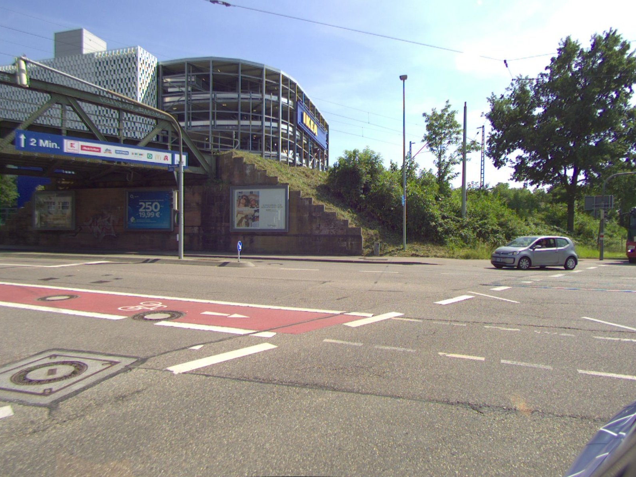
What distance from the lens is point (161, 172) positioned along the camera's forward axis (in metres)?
25.5

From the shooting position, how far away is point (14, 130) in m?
18.8

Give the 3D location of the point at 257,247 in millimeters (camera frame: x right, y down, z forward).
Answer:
(-3861, 537, 24820)

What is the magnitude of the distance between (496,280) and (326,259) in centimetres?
989

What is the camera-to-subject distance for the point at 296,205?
24278 millimetres

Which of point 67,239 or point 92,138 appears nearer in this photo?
point 92,138

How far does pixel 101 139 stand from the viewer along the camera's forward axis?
21.8 meters

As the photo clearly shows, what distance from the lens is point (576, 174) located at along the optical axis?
43349mm

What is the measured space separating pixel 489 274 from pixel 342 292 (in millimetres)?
6914

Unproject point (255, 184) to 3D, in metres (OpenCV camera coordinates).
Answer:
(-3.98, -3.33, 24.88)

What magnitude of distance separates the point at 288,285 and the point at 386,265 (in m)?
7.83

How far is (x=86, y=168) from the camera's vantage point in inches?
988

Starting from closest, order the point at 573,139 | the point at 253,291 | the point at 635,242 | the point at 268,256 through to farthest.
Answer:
1. the point at 253,291
2. the point at 268,256
3. the point at 635,242
4. the point at 573,139

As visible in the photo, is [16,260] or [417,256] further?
[417,256]

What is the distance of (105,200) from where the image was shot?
2749 cm

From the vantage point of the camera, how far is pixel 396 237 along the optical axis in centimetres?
2539

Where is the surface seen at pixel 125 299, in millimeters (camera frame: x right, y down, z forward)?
(-4140, 1255, 8236)

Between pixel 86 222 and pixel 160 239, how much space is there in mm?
6384

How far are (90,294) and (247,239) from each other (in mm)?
16354

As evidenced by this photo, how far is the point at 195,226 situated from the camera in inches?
1018

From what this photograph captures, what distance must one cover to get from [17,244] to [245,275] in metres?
26.7

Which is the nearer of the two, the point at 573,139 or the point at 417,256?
the point at 417,256

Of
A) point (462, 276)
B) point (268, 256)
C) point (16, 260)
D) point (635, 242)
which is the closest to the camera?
point (462, 276)
